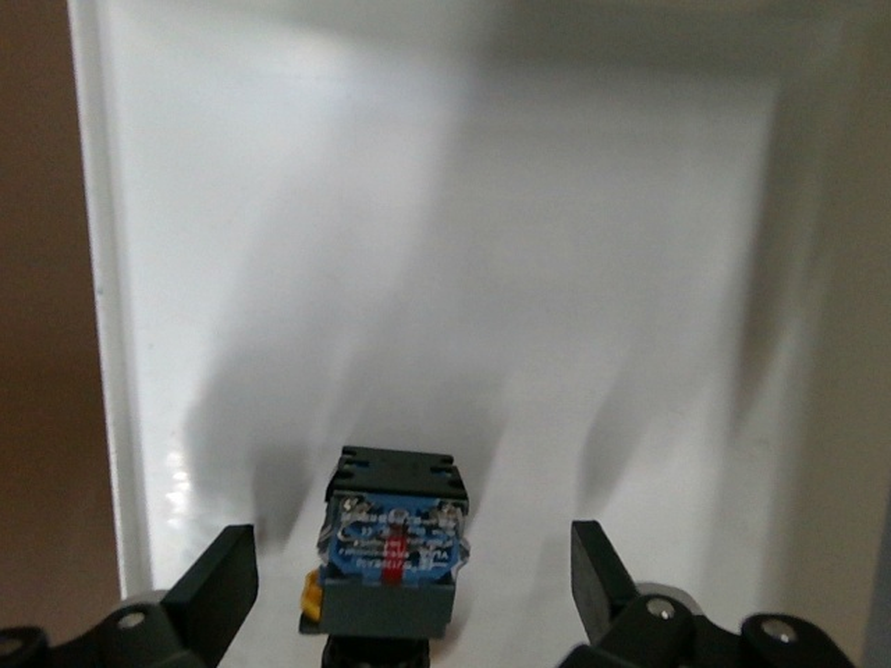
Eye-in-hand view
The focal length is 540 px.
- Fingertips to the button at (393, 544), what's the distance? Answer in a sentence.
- From the fingertips, the distance to the button at (393, 544) comes to 2.6 centimetres.
